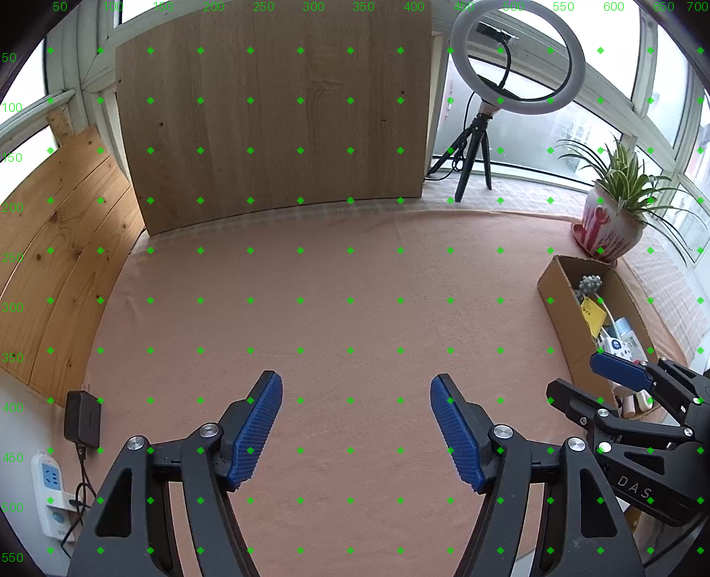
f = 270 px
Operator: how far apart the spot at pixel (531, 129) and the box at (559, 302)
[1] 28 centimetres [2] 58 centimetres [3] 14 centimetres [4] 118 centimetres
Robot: 2
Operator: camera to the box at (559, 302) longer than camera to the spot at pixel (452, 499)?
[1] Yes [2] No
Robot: 1
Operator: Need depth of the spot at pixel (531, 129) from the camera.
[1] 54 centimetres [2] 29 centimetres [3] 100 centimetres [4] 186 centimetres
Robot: 1
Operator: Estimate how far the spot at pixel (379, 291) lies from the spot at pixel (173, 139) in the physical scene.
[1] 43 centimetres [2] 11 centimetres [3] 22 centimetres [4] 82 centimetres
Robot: 1
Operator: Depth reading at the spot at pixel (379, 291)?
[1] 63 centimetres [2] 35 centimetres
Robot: 2
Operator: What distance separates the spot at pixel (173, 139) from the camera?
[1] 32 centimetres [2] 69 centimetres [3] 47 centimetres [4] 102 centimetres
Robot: 1
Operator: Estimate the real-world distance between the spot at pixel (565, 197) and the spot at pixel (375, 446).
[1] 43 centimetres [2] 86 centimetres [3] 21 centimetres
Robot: 2
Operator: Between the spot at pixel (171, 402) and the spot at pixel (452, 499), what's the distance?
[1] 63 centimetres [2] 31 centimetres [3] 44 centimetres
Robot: 2
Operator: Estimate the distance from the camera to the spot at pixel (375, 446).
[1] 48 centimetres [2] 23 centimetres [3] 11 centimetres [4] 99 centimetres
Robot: 2
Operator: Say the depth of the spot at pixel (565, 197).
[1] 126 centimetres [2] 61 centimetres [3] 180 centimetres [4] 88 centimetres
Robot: 2
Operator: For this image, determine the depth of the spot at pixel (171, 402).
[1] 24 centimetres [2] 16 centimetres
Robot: 1
